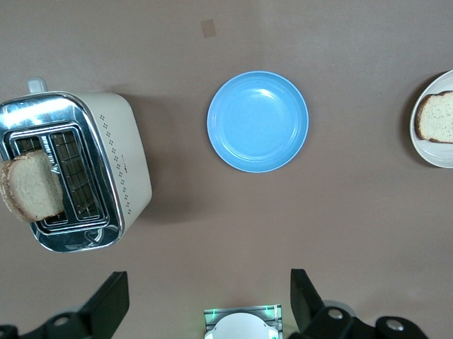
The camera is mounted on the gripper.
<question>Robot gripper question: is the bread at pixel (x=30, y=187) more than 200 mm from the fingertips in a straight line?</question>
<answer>yes</answer>
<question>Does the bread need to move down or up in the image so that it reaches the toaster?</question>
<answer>up</answer>
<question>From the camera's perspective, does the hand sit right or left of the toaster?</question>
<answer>right</answer>
